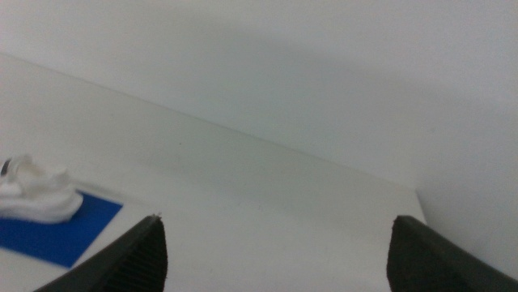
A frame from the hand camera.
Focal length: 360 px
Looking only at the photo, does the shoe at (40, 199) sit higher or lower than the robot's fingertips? In the photo, the shoe at (40, 199) appears higher than the robot's fingertips.
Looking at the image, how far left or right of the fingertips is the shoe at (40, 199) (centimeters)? My estimate is 21.4 centimeters to the left.
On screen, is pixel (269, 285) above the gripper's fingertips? No.
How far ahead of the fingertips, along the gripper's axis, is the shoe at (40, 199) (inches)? Looks like 8.2 inches.
